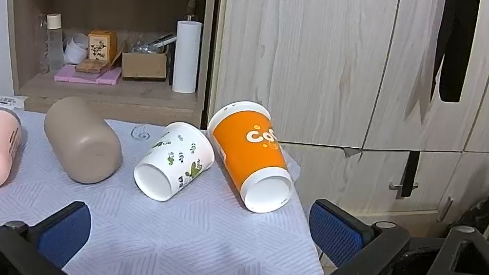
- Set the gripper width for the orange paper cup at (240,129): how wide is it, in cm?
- 6.9 cm
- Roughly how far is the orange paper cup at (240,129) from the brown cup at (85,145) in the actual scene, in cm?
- 18.8 cm
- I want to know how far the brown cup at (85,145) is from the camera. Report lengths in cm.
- 39.4 cm
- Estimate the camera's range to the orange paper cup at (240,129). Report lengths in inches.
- 17.7 in
